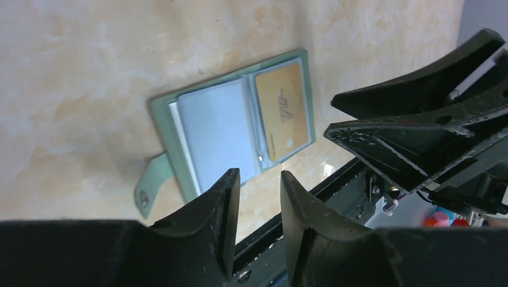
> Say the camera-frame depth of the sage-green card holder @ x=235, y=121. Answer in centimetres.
Approximately 21.8 cm.
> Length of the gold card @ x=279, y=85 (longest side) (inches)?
Approximately 3.4 in.
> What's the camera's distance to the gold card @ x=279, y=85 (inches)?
Approximately 9.4 in.
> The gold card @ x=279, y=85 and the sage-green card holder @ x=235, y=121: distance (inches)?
Approximately 2.2 in.
